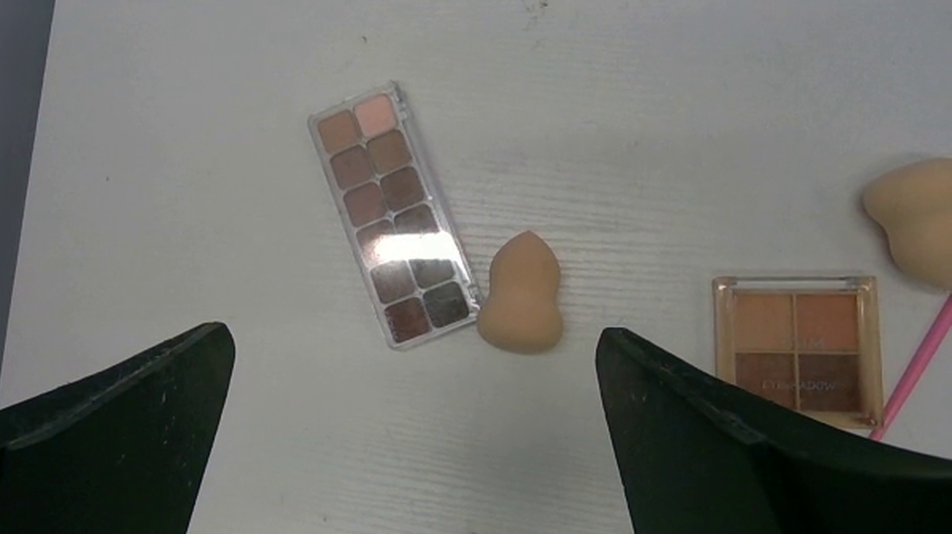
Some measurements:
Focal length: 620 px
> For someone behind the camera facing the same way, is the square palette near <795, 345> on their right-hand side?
Yes.
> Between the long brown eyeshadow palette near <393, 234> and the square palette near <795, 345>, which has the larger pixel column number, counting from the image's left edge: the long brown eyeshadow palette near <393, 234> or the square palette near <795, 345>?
The square palette.
